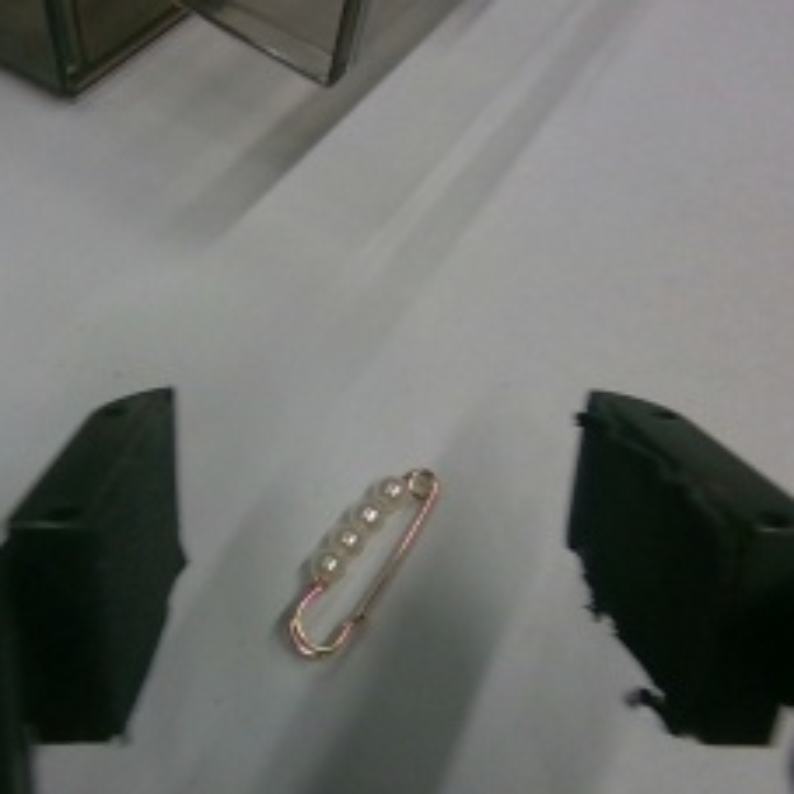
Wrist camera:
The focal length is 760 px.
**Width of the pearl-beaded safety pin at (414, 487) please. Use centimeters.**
Just about 1.1 centimeters.

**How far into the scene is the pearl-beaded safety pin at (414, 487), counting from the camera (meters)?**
Somewhere near 0.134 meters.

